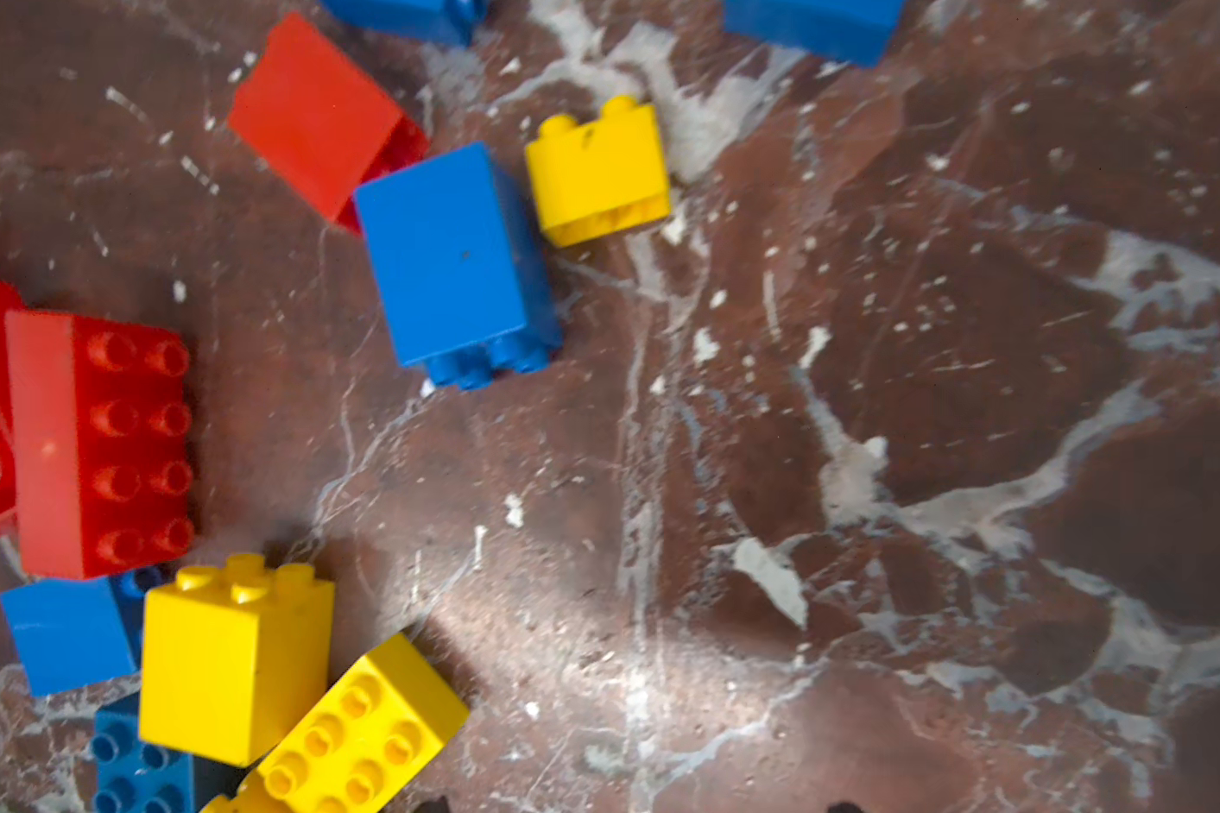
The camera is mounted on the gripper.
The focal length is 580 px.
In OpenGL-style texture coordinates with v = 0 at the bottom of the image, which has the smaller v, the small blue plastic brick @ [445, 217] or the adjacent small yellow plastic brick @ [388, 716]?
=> The adjacent small yellow plastic brick.
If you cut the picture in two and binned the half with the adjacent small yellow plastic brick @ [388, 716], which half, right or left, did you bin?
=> Left.
